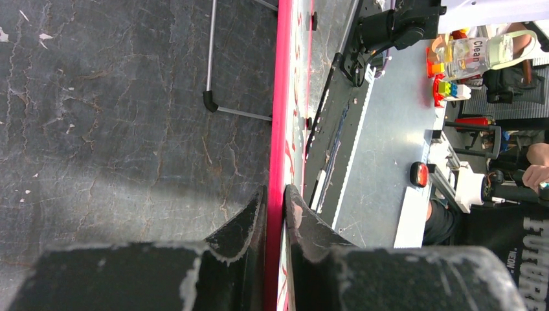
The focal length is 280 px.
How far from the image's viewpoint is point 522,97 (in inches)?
135.48

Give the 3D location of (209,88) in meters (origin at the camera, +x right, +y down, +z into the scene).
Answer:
(-0.081, -0.079, 0.326)

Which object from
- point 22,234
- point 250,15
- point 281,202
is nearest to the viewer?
point 281,202

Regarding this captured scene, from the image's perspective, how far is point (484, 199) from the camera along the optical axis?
3.166ft

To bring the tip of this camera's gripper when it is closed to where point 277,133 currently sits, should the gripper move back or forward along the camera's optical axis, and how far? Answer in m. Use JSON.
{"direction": "back", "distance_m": 0.030}

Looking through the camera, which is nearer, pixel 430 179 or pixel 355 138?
pixel 355 138

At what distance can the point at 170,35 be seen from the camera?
29.3cm

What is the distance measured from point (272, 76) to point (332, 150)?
179 millimetres

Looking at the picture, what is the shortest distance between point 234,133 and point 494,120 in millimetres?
4439

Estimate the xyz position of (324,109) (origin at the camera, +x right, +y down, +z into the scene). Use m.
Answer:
(0.077, -0.081, 0.479)

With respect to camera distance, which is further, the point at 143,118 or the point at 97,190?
the point at 143,118

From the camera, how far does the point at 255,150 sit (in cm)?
37.7

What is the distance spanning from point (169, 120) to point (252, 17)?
0.181 m

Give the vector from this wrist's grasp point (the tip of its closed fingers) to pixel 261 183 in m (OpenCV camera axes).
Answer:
(-0.023, 0.019, 0.238)

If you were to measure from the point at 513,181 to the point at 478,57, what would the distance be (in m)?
0.454

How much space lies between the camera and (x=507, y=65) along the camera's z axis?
782 mm

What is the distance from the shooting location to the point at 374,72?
1.950 feet

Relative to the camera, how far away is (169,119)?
0.296 meters

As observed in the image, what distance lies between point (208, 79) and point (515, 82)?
421.9 centimetres

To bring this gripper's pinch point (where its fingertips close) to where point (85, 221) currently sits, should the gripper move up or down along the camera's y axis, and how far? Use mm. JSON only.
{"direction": "down", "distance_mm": 40}

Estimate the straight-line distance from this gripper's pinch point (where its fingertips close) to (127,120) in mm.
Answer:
193

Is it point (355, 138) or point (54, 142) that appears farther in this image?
point (355, 138)

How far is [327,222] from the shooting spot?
495mm

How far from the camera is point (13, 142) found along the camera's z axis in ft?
0.699

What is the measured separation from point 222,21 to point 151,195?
0.717 ft

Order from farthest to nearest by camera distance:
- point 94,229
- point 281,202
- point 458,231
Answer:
1. point 458,231
2. point 94,229
3. point 281,202

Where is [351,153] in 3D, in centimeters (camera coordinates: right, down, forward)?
(14.1, -0.6, 54.3)
